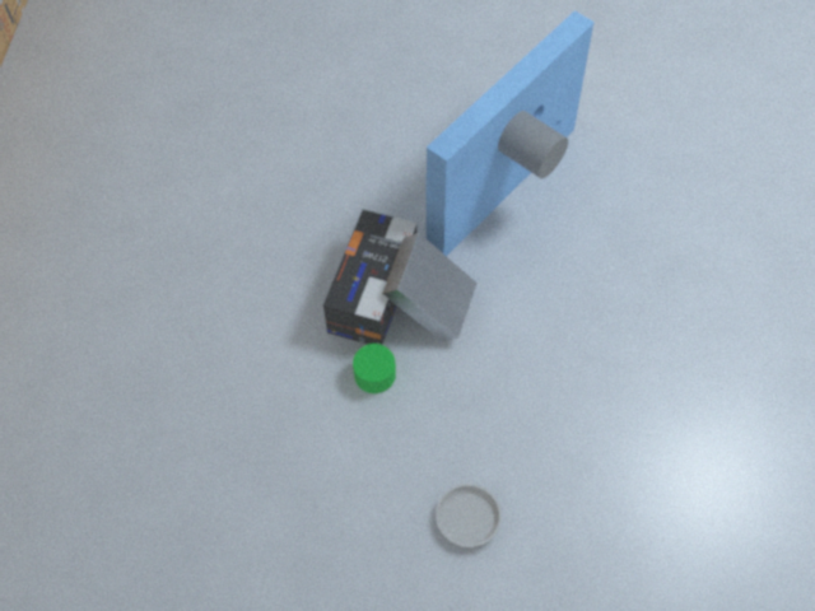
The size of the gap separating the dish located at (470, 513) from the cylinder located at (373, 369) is 4.4 inches.
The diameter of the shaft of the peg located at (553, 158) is 1.7 inches.
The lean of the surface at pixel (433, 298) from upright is 45 deg.
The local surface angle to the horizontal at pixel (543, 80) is 89 deg.
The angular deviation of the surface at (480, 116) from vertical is 89 deg.
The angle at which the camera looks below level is 60 deg.
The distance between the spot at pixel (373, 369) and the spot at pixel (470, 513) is 5.9 inches.
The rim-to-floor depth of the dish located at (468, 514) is 0.3 inches.
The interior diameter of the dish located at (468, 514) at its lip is 2.0 inches.
